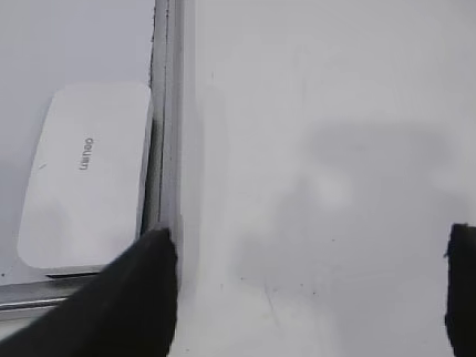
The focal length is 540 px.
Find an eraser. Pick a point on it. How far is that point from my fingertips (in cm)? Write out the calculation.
Where the fingertips would meet: at (310, 262), depth ≈ 12.1 cm
Eraser: at (84, 179), depth ≈ 30.9 cm
Forward = object depth - fingertip depth = 30.9 - 12.1 = 18.8 cm
Right of the fingertips ≈ -12.9 cm
Down from the fingertips ≈ -0.8 cm
Straight-line distance = sqrt(forward^2 + right^2 + down^2) = sqrt(18.8^2 + (-12.9)^2 + (-0.8)^2) = 22.8 cm
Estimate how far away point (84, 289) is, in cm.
9.1
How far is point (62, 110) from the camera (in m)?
0.344
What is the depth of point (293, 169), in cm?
37.0
